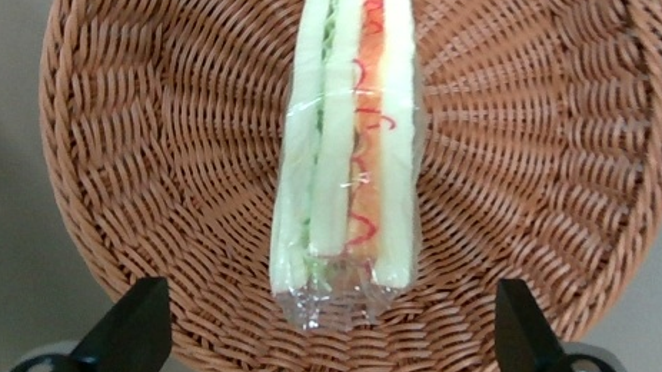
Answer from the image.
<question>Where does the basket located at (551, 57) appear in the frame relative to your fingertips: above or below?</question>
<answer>The basket located at (551, 57) appears above the fingertips in the frame.</answer>
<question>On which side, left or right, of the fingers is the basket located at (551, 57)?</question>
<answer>Right, judging by the image.</answer>
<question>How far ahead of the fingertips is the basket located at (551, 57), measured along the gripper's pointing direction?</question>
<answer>Close to 0.128 m.</answer>
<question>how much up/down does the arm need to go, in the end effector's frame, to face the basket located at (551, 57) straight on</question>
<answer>Jog 0.058 m up.</answer>
